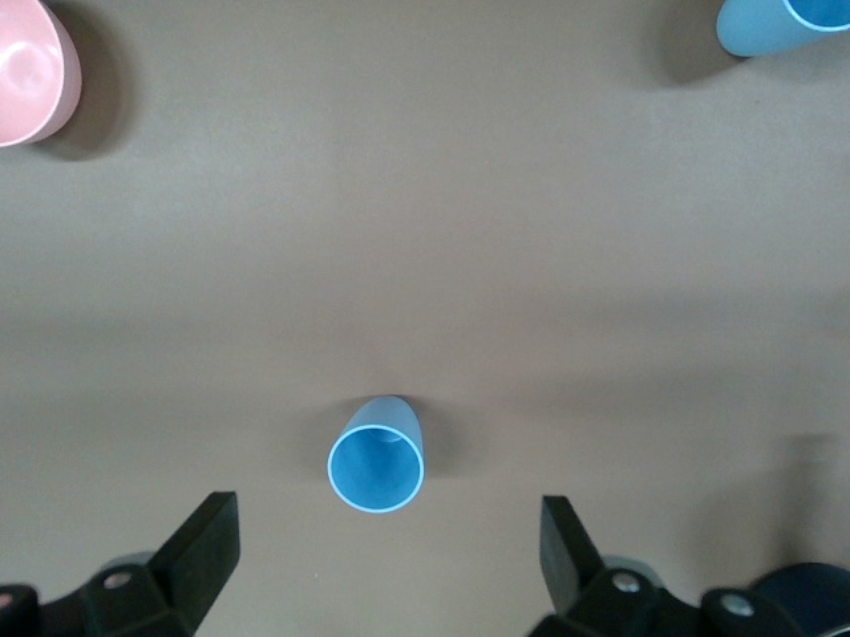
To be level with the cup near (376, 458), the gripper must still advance 32.0 cm.
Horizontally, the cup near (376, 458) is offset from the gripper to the left.
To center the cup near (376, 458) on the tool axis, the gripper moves 3.6 cm left and 11.1 cm down.
